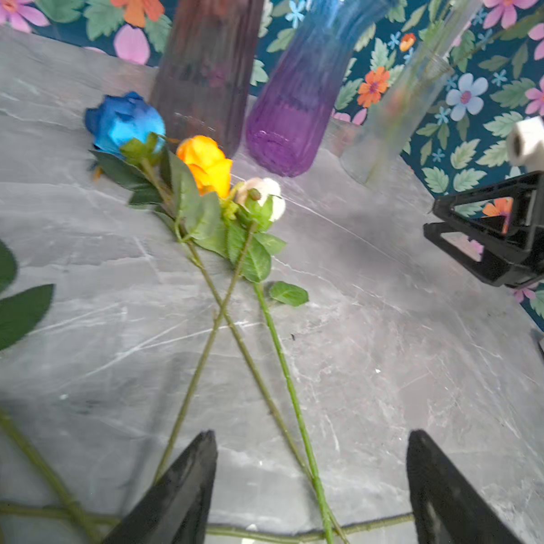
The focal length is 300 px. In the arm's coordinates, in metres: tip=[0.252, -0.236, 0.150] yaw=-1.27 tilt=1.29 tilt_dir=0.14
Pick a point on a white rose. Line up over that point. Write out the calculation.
White rose: pixel (267, 186)
Going straight down, the gripper lands at: (201, 524)
Error right in the picture ≈ -0.011 m (as if seen from straight overhead; perspective puts the point's pixel right of the landing spot)
Error up in the picture ≈ 0.264 m
Picture right, in the arm's axes = (cos(yaw), sin(yaw)) = (cos(-1.27), sin(-1.27)) = (0.296, -0.955)
Picture up, in the arm's axes = (-sin(yaw), cos(yaw)) = (0.955, 0.296)
Move = error right × picture right + error up × picture up = -0.011 × (0.296, -0.955) + 0.264 × (0.955, 0.296) = (0.249, 0.089) m
Target = tip + move = (0.252, -0.236) + (0.249, 0.089) = (0.501, -0.147) m
Distance to move = √(0.249² + 0.089²) = 0.264 m
Lined up to begin with (within 0.02 m)? 0.264 ≥ 0.02, so no
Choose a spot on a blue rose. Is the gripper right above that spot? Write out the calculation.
Blue rose: pixel (125, 119)
Going straight down, the gripper lands at: (201, 524)
Error right in the picture ≈ -0.142 m
Error up in the picture ≈ 0.241 m
Picture right, in the arm's axes = (cos(yaw), sin(yaw)) = (cos(-1.27), sin(-1.27)) = (0.296, -0.955)
Picture up, in the arm's axes = (-sin(yaw), cos(yaw)) = (0.955, 0.296)
Move = error right × picture right + error up × picture up = -0.142 × (0.296, -0.955) + 0.241 × (0.955, 0.296) = (0.188, 0.207) m
Target = tip + move = (0.252, -0.236) + (0.188, 0.207) = (0.440, -0.029) m
Distance to move = √(0.188² + 0.207²) = 0.280 m
Lined up (within 0.02 m)? 0.280 ≥ 0.02, so no
